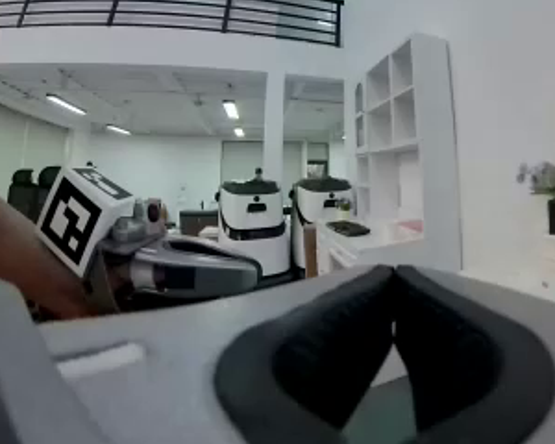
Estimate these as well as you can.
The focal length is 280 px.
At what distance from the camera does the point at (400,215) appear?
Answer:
The camera is 6.7 feet from the point at (400,215).
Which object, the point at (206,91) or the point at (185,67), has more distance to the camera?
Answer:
That's the point at (206,91).
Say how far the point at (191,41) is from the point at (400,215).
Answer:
I'd say 10.3 feet.
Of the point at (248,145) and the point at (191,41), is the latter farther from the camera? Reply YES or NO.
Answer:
NO.
